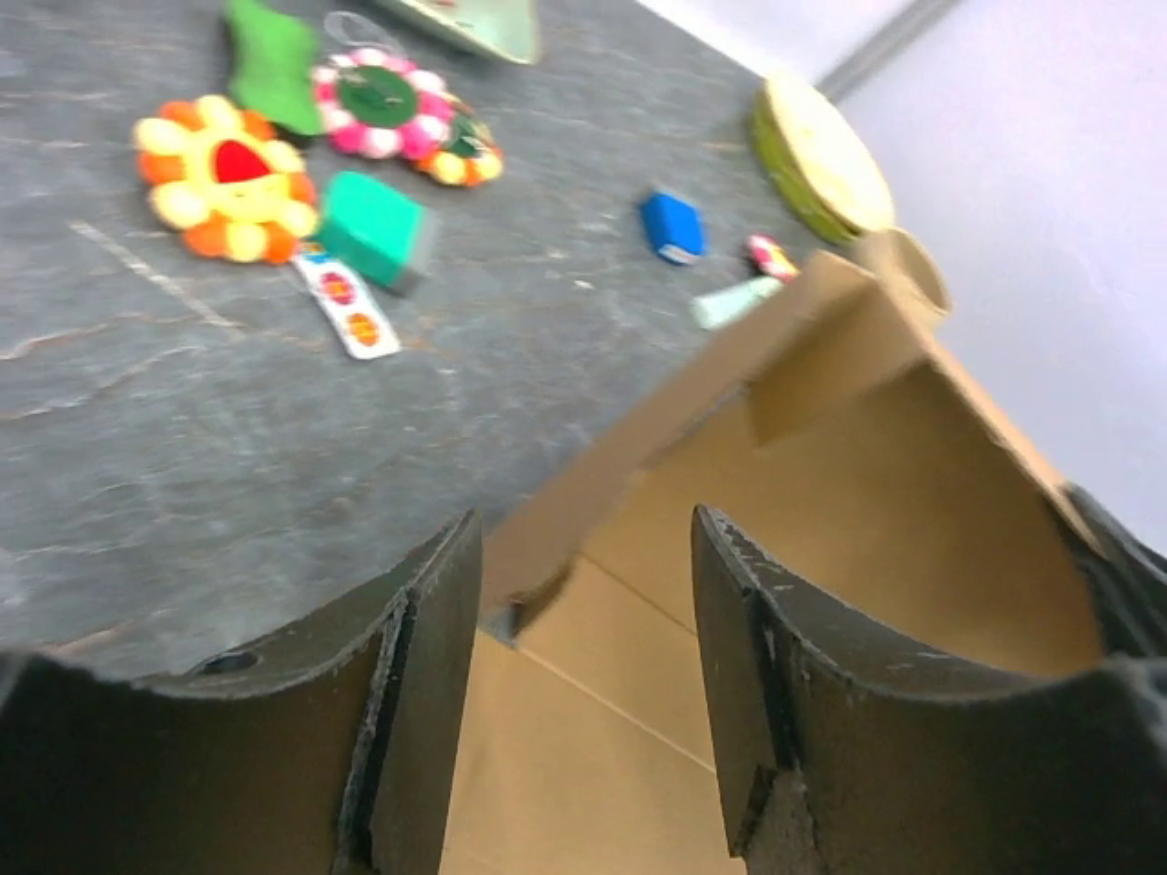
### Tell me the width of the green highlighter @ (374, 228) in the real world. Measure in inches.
2.0 in.

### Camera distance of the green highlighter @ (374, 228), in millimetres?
317 mm.

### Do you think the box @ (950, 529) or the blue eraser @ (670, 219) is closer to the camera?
The box.

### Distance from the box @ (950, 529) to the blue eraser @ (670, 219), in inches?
11.2 in.

